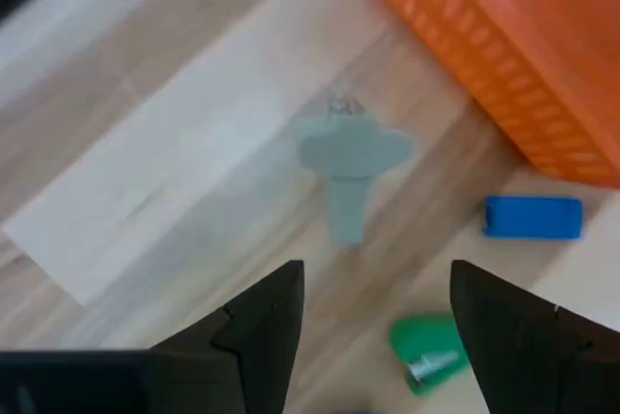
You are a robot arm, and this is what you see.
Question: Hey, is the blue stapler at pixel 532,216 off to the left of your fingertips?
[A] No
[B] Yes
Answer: [A] No

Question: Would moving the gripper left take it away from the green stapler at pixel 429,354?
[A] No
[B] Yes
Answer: [B] Yes

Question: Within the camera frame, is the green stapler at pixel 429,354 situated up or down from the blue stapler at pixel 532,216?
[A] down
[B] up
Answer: [A] down

